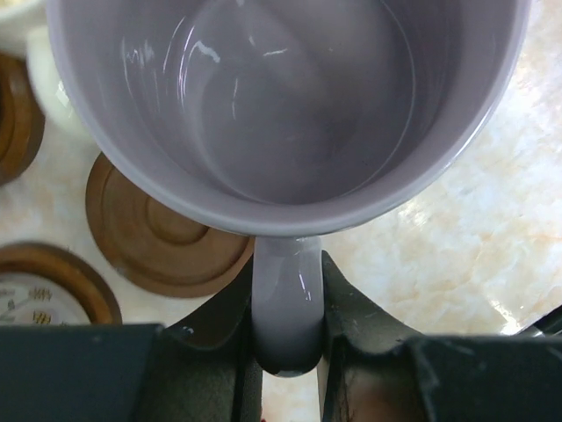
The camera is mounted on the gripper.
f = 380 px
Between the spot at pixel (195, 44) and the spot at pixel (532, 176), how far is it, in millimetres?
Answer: 199
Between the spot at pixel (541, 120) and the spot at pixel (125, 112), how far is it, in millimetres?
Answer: 219
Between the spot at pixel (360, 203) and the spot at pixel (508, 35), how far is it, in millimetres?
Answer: 47
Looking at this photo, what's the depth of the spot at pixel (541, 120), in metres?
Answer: 0.208
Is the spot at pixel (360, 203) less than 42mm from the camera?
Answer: nope
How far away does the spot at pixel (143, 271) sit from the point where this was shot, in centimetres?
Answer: 23.7
